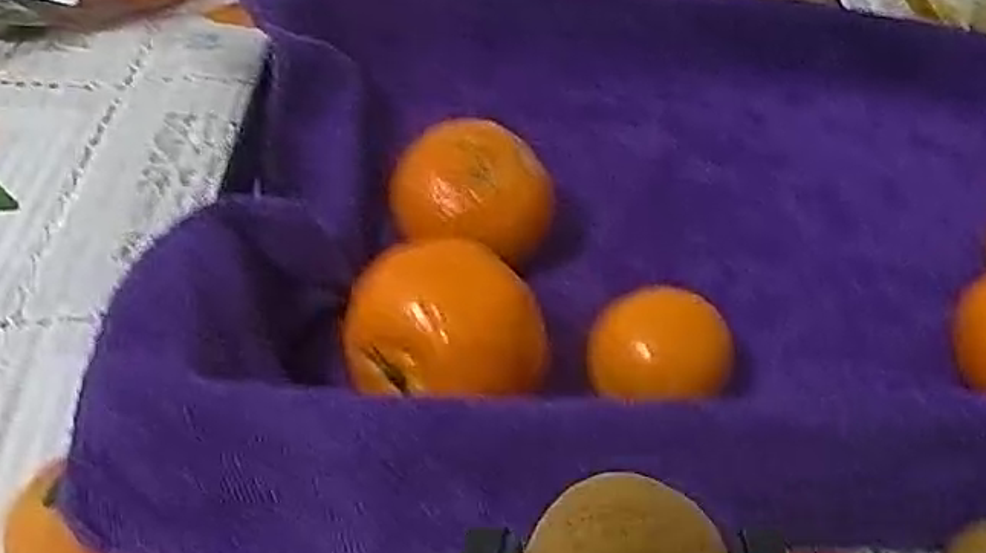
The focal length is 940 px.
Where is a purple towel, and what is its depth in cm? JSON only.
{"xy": [818, 170], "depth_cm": 31.7}
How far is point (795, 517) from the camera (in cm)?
19.8
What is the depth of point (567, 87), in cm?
32.8
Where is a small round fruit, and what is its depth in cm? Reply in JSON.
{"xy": [656, 341], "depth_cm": 20.8}
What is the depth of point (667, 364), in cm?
20.6
